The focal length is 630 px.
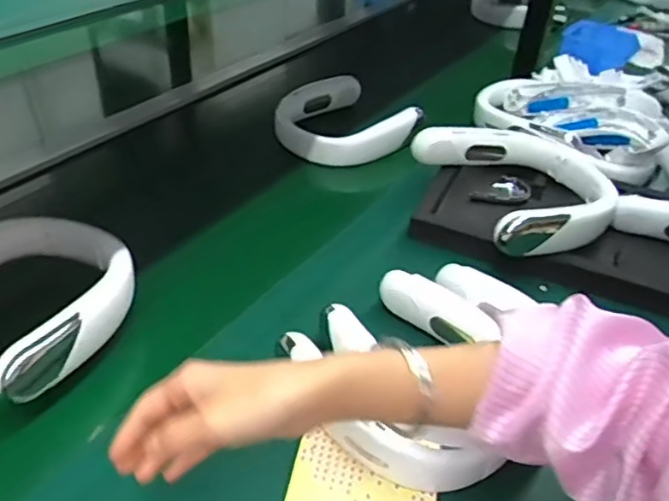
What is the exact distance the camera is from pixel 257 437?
363 millimetres

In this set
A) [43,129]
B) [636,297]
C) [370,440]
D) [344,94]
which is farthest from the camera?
[43,129]

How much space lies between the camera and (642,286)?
69.5 centimetres

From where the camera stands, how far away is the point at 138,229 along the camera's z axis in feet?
6.74

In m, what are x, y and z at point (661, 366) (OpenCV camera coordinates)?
(0.185, 0.066, 0.354)

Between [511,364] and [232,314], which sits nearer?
[511,364]

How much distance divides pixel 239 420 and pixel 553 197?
0.66m

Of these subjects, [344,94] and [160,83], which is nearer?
[344,94]

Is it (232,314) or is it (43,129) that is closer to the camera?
(232,314)

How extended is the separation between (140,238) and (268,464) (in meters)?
1.67

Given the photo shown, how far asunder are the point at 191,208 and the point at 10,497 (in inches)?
60.90

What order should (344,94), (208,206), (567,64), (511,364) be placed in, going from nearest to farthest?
(511,364), (344,94), (567,64), (208,206)

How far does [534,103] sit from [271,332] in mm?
600

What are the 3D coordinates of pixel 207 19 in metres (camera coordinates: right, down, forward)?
(-0.451, -0.821, 2.217)

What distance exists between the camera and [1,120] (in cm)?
163.4

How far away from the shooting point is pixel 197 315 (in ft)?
2.92

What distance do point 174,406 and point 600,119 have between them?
2.738ft

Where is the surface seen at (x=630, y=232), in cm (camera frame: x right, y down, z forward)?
(39.4, -2.4, 83.1)

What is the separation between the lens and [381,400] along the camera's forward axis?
0.38 m

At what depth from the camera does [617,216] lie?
812 millimetres

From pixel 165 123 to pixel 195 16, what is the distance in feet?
1.91

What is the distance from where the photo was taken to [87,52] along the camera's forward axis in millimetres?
1810

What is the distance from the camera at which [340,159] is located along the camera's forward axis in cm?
91.8
